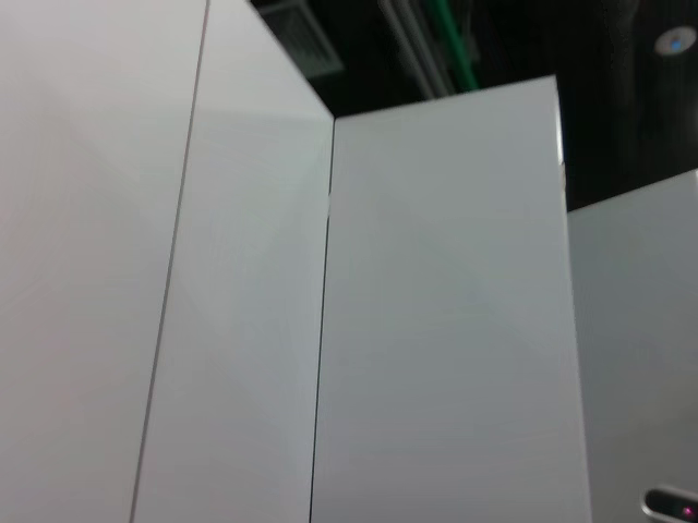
> Measure how far the surface at (206, 234) and the surface at (612, 452) are from each other. Tell me briefly.
Close to 1047 mm.
> How far is the surface at (657, 52) from where the picture was taken? Tell me briefly.
Depth: 3297 mm.
> From this vantage point, how far off is the surface at (206, 234)? Tell me briefly.
775 mm from the camera.
> Who is nearer to the camera, the surface at (388, 36) or the surface at (612, 452)? Tell me briefly.
the surface at (612, 452)
> What distance separates the surface at (390, 376) from the surface at (461, 342)? Tell me briefly.
Around 115 mm.
